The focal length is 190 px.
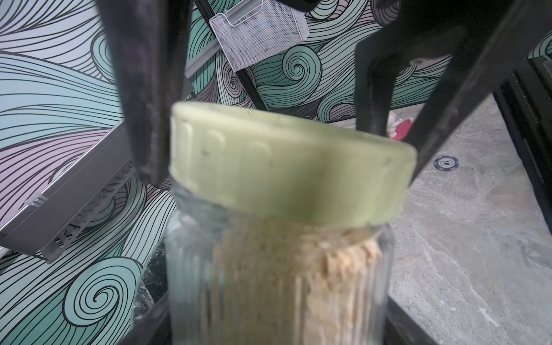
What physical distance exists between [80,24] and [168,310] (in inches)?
24.64

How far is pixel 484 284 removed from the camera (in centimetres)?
29.1

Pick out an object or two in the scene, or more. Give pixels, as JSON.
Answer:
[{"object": "pale green screw lid", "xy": [284, 185]}]

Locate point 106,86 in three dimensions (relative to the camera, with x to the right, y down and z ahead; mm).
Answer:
(-387, -196, 450)

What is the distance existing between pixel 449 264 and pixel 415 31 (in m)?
0.393

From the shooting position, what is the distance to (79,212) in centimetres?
30.2

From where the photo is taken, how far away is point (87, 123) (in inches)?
16.67

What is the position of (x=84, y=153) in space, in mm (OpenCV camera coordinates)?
(-389, -45, 401)

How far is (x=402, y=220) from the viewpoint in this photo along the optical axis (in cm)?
39.8

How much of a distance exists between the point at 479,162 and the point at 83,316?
889 mm

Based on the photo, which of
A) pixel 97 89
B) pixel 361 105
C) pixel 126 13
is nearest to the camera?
pixel 126 13

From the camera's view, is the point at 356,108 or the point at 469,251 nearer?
the point at 356,108

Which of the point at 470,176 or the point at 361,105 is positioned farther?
the point at 470,176

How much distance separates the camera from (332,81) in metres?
0.689

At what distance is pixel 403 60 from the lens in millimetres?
86

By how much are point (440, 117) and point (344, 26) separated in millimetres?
655

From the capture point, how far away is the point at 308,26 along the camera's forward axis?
595 millimetres

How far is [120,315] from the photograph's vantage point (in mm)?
466
